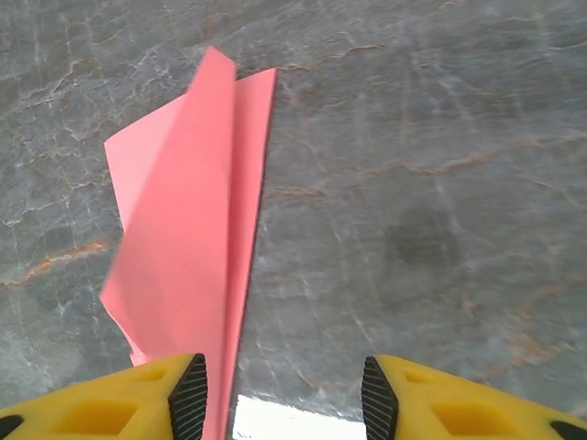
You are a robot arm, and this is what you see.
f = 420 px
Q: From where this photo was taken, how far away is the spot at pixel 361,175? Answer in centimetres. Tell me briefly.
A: Approximately 17.2 cm.
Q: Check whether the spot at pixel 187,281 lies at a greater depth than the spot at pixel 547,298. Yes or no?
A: yes
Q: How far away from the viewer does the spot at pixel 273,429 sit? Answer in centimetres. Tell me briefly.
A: About 17.7 cm.
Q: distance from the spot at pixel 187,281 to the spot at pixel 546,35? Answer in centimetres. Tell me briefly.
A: Somewhere around 17.3 cm.
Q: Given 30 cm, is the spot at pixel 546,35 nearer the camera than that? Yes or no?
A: yes
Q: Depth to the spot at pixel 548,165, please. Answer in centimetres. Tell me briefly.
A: Depth: 15.3 cm.
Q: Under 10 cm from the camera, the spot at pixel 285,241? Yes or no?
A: no
